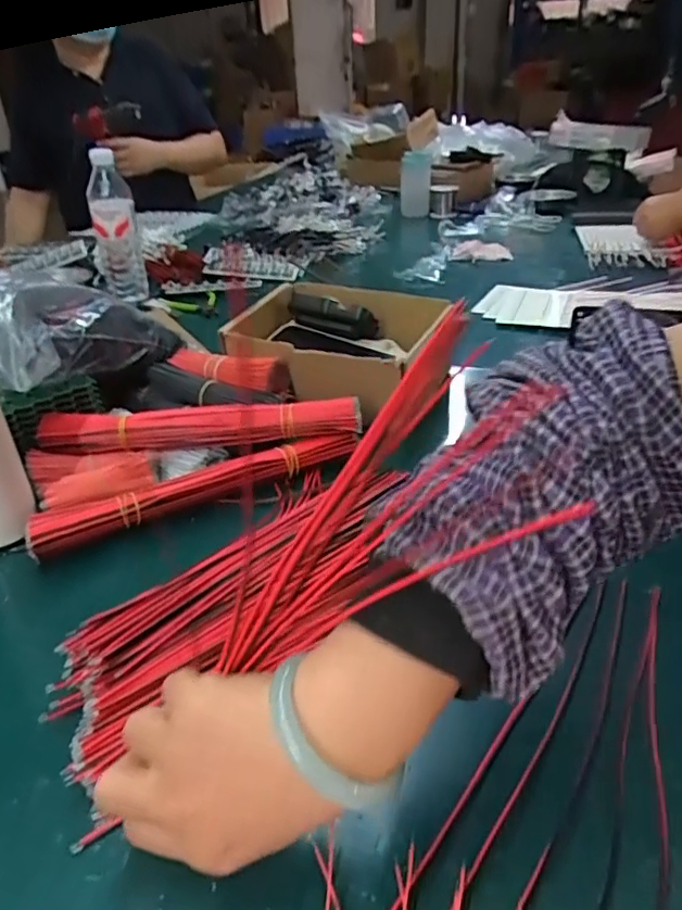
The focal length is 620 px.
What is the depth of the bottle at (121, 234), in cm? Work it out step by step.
Edge pixels: (100, 146), (129, 302)
True size ≈ 25.0 cm
Size in pixels = √((129 - 100)² + (302 - 146)²) = 159 px
Distance from the camera = focal length · true size / size in pixels = 620 · 25.0 / 159 = 97.5 cm
